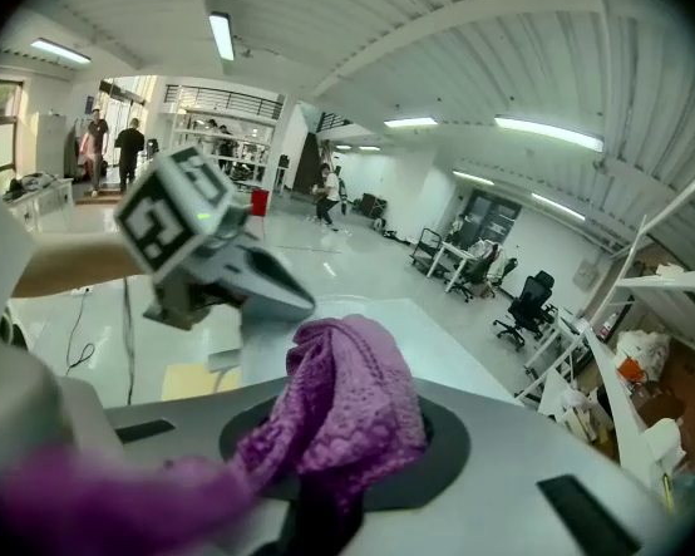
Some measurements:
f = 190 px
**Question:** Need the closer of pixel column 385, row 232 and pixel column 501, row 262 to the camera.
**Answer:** Pixel column 501, row 262.

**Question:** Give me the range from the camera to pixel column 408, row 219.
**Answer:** 16.8 feet.

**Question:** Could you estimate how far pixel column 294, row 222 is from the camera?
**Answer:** 12.8 feet.

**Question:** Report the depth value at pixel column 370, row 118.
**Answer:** 12.1 feet.

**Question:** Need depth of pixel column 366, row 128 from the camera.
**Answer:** 13.8 feet.

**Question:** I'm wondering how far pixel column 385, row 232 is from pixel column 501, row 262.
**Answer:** 10.7 feet.

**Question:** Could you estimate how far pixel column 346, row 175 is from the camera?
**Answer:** 21.0 feet.

